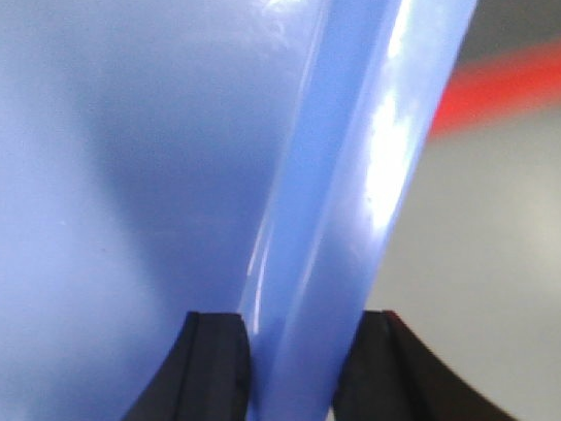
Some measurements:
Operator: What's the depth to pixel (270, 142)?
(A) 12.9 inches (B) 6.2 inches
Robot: (B) 6.2 inches
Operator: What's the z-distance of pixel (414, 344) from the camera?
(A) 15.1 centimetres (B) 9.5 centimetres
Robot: (B) 9.5 centimetres
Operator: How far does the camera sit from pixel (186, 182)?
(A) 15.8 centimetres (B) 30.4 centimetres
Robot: (A) 15.8 centimetres
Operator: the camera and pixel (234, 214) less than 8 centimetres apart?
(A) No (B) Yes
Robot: (A) No
